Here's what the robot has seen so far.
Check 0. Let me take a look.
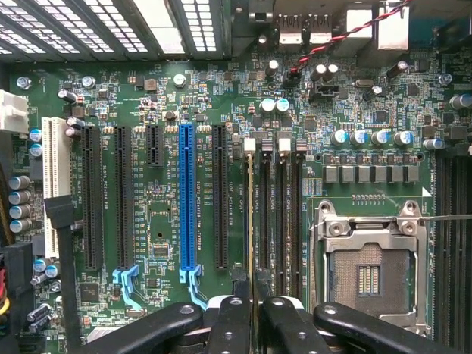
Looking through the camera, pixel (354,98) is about 7.6 inches away.
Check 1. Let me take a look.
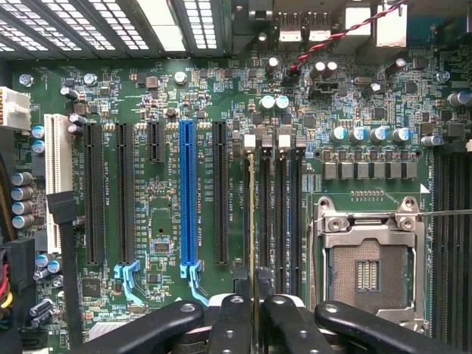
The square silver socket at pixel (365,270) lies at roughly 7.6 inches from the camera.
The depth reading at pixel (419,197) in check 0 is 7.6 inches.
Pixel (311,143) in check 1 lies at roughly 7.6 inches from the camera.
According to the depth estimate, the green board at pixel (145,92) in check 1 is 7.6 inches from the camera.
